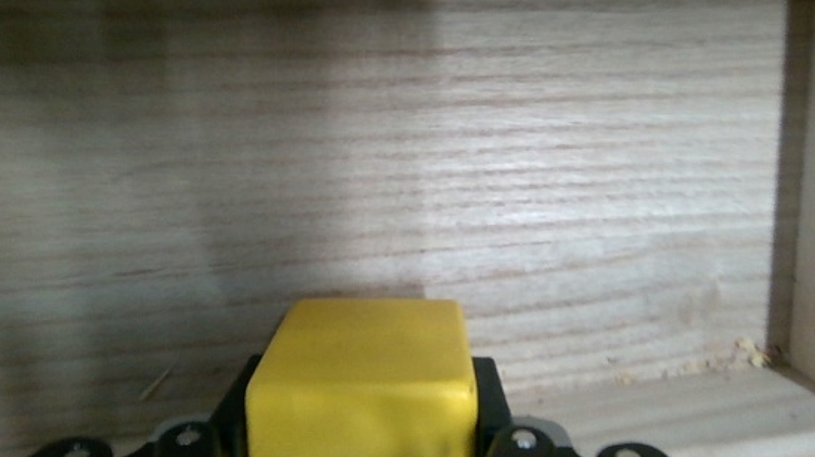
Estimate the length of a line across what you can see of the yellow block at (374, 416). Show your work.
Actual size ≈ 4.7 cm
Edge pixels: (248, 416), (476, 416)
Size in pixels = 476 - 248 = 228 px
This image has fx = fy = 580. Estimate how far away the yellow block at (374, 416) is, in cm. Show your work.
Depth = focal length · actual size / size in pixels = 580 · 4.7 / 228 = 12.0 cm
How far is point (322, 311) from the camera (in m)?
0.155
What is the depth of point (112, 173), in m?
0.175
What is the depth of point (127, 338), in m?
0.183
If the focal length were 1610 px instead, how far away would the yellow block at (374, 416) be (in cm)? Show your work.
Depth = focal length · actual size / size in pixels = 1610 · 4.7 / 228 = 33.2 cm
